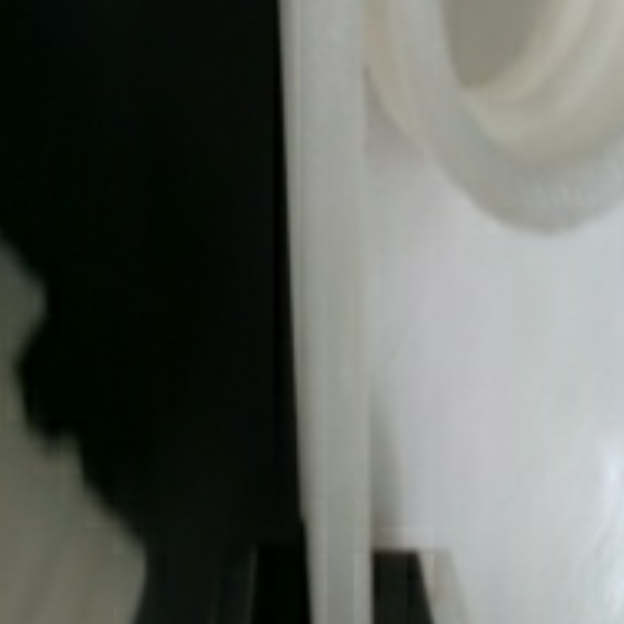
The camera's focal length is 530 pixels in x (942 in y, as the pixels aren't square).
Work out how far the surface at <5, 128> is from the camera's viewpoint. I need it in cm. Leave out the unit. 7.7
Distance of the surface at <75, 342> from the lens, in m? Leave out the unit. 0.084
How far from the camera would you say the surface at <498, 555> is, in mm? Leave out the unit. 112
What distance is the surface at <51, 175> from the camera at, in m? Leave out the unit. 0.078
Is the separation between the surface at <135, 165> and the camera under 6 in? Yes.
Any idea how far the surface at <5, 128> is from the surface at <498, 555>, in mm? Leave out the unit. 101
